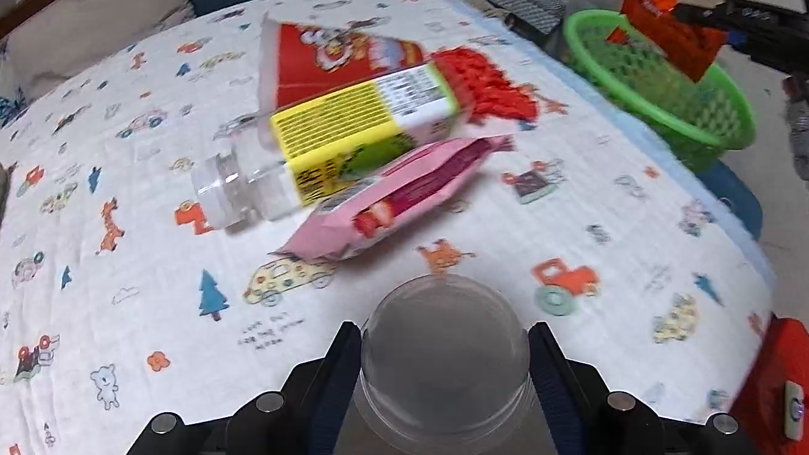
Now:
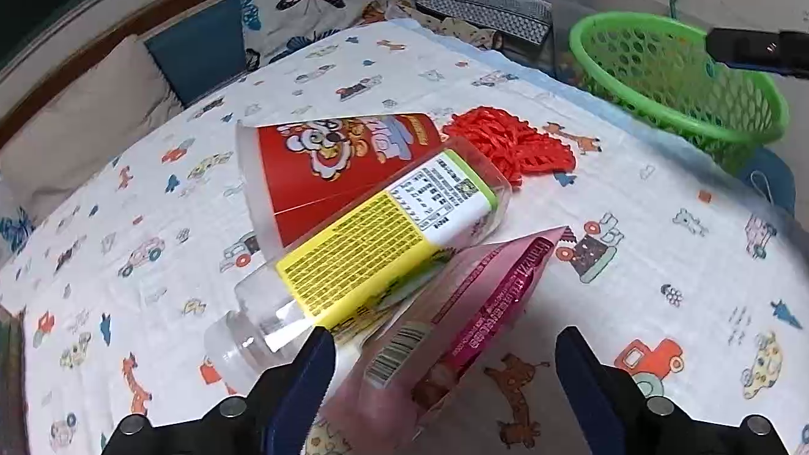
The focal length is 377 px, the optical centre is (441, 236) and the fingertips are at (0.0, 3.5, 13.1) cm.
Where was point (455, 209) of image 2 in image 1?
[423, 105]
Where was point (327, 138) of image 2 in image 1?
[335, 38]
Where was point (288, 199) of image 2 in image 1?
[291, 78]
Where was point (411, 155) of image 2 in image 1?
[398, 67]
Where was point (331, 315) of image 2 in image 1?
[304, 160]
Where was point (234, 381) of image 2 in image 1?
[209, 209]
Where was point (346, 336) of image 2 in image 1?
[310, 198]
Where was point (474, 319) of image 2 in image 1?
[416, 181]
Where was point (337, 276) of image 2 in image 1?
[317, 131]
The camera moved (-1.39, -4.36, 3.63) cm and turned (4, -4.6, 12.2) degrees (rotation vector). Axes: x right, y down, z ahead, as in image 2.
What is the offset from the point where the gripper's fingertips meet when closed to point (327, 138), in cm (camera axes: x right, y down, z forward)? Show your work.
Match in image 1: (335, 38)
Lens distortion: too large to triangulate
Depth ≈ 19.0 cm
Right of the camera ≈ -6.1 cm
Down from the camera ≈ -5.2 cm
Offset = (right, down, depth) - fingertips = (-6.1, -5.2, 19.0) - (0.0, 3.5, 13.1) = (-6.1, -8.7, 5.9) cm
Is that point where the fingertips would close? no
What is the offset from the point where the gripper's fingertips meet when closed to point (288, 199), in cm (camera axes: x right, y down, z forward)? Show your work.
Match in image 1: (291, 78)
Lens distortion: too large to triangulate
Depth ≈ 17.8 cm
Right of the camera ≈ -7.7 cm
Down from the camera ≈ -1.8 cm
Offset = (right, down, depth) - fingertips = (-7.7, -1.8, 17.8) - (0.0, 3.5, 13.1) = (-7.7, -5.3, 4.7) cm
Is that point where the fingertips would close? no
